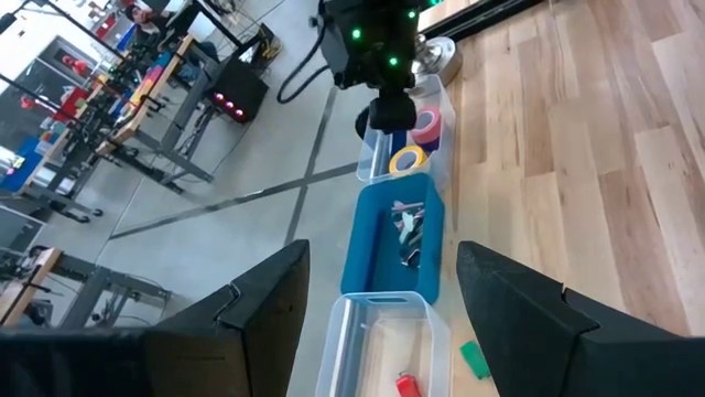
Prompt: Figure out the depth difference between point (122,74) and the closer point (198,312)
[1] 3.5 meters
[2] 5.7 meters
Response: [1] 3.5 meters

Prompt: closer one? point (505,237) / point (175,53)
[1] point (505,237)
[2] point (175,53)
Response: [1] point (505,237)

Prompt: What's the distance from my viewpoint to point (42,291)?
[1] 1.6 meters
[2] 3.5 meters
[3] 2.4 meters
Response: [3] 2.4 meters

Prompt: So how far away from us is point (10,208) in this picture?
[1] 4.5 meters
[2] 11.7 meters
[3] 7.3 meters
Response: [1] 4.5 meters

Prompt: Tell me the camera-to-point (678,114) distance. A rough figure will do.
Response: 0.4 meters

